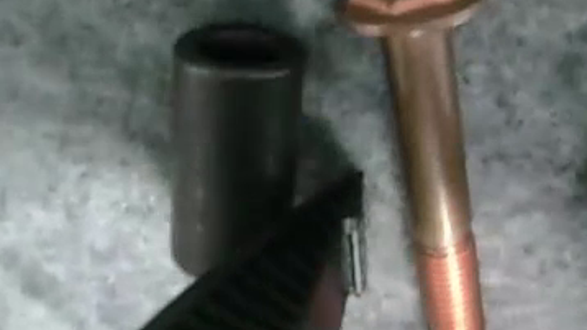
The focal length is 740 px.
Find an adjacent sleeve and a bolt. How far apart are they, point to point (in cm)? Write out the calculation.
Adjacent sleeve: pixel (233, 140), depth ≈ 9.9 cm
Bolt: pixel (423, 173), depth ≈ 11.0 cm
Gap across the image ≈ 2.7 cm
Depth gap = 11.0 - 9.9 = 1.1 cm
Distance = √(gap across the image² + depth gap²) = √(2.7² + 1.1²) = 2.9 cm
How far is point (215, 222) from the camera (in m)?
0.104
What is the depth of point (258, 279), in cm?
10.1
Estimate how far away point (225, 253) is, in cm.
10.5
